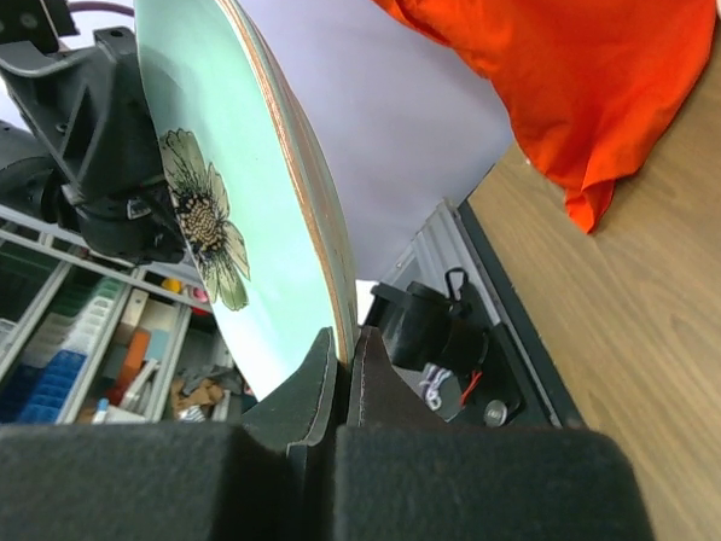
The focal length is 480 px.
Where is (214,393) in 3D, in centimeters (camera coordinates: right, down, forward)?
(-70.1, 58.9, 228.0)

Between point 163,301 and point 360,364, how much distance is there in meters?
2.710

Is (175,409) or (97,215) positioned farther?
(175,409)

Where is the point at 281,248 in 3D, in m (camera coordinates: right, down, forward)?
(-0.030, -0.008, 0.180)

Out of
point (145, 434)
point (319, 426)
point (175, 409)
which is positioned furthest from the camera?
point (175, 409)

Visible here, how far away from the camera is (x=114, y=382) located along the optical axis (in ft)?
7.222

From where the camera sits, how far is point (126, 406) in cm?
210.7

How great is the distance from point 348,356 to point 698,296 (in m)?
0.359

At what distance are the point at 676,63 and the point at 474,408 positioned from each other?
0.394 meters

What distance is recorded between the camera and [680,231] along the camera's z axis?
0.388 meters

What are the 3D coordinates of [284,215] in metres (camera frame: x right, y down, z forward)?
(-0.027, -0.019, 0.169)

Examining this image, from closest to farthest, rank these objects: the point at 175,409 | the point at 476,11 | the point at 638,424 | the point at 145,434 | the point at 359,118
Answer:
the point at 145,434 → the point at 638,424 → the point at 476,11 → the point at 359,118 → the point at 175,409

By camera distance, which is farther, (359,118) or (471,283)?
(359,118)

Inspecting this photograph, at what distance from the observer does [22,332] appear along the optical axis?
6.722ft

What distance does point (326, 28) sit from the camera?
59.2cm

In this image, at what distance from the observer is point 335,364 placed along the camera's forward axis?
109 mm

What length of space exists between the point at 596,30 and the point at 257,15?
38.1 cm

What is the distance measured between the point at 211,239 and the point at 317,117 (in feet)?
1.520

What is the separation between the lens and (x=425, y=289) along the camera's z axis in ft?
1.581

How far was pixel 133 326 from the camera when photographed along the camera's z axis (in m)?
2.416

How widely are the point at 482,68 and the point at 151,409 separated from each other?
2153mm

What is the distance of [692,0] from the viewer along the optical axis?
42.3 cm

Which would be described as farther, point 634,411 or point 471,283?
point 471,283
